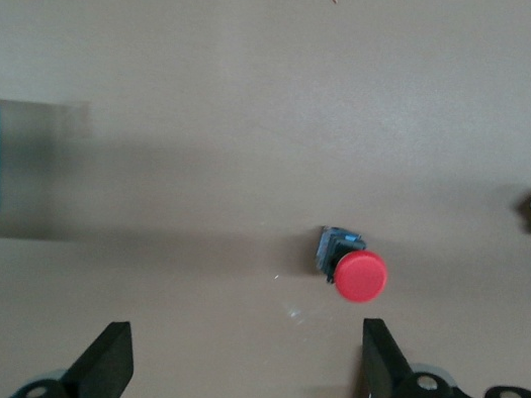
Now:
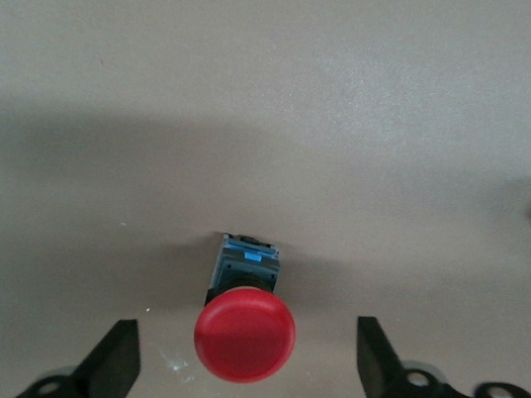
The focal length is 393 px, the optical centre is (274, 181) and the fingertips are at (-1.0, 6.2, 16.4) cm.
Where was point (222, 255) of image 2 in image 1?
[331, 238]
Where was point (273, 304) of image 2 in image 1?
[376, 258]
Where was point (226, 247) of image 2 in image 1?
[332, 233]
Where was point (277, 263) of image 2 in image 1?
[362, 241]
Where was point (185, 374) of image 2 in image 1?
[299, 318]
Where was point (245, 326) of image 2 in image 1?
[363, 269]
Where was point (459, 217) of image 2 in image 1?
[467, 211]
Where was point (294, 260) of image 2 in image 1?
[369, 241]
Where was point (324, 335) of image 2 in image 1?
[387, 291]
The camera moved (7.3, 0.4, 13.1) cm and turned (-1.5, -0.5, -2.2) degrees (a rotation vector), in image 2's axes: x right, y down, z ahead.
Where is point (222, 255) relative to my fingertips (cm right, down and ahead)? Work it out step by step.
Same point in image 1: (331, 238)
Lens distortion: small
With the camera's turn undone = (331, 238) rotated by (1.5, 0.5, 2.2) degrees = (332, 230)
Parallax in x = 332 - 222 = 110 px
Pixels from centre = 332 - 274 = 58 px
Depth = (focal length · move right - pixels from centre · move ahead) / parallax = (393 · 7.3 - 58 · 13.1) / 110 = (2868.9 - 759.8) / 110 = 2109.1 / 110 = 19.2 cm
Right of the camera = (x - centre x) · depth / focal length = (222 - 274) · 19.2 / 393 = -2.5 cm
Down from the camera = (y - centre y) · depth / focal length = (255 - 181) · 19.2 / 393 = 3.6 cm
Offset = (right, down, depth) - fingertips = (-2.5, 3.6, 19.2) - (-1.0, 6.2, 16.4) = (-1.5, -2.6, 2.8) cm
If I closed now, would that point be between the fingertips? no
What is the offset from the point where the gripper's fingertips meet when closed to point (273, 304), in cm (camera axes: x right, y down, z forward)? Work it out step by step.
Same point in image 1: (376, 258)
Lens distortion: small
With the camera's turn undone = (376, 258) rotated by (1.5, 0.5, 2.2) degrees = (376, 251)
Parallax in x = 376 - 273 = 103 px
Pixels from centre = 376 - 274 = 102 px
Depth = (focal length · move right - pixels from centre · move ahead) / parallax = (393 · 7.3 - 102 · 13.1) / 103 = (2868.9 - 1336.2) / 103 = 1532.7 / 103 = 14.9 cm
Right of the camera = (x - centre x) · depth / focal length = (273 - 274) · 14.9 / 393 = 0.0 cm
Down from the camera = (y - centre y) · depth / focal length = (304 - 181) · 14.9 / 393 = 4.7 cm
Offset = (right, down, depth) - fingertips = (0.0, 4.7, 14.9) - (-1.0, 6.2, 16.4) = (1.0, -1.5, -1.5) cm
If I closed now, would that point be between the fingertips? maybe
